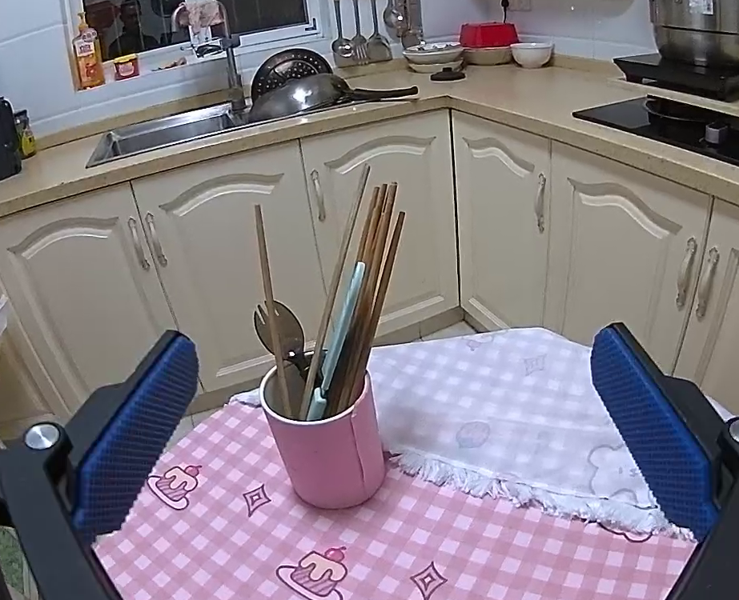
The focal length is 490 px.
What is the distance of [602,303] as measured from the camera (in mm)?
983

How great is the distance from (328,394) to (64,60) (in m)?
1.535

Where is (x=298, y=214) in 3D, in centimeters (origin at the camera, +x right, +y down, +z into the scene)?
(-18.2, -21.4, 124.0)

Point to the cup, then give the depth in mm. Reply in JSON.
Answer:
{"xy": [330, 451], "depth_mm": 340}

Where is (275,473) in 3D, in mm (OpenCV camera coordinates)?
(-83, 157, 417)

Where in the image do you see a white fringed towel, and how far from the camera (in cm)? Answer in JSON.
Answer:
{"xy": [520, 419], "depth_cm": 42.9}

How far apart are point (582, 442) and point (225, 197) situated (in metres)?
0.988

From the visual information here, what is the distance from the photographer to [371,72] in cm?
161.5

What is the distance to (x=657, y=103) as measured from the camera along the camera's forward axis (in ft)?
2.819

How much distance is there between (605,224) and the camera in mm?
892

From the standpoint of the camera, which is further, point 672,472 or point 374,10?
point 374,10

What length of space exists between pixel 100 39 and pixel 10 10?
359 millimetres

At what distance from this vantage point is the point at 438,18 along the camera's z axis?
1.660m

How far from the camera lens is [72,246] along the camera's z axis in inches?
41.04

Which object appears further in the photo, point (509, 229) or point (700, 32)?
point (509, 229)

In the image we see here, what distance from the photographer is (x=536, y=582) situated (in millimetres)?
299

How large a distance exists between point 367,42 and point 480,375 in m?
1.498

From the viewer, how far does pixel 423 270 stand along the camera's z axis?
1.501 meters

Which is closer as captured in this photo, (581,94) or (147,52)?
(581,94)
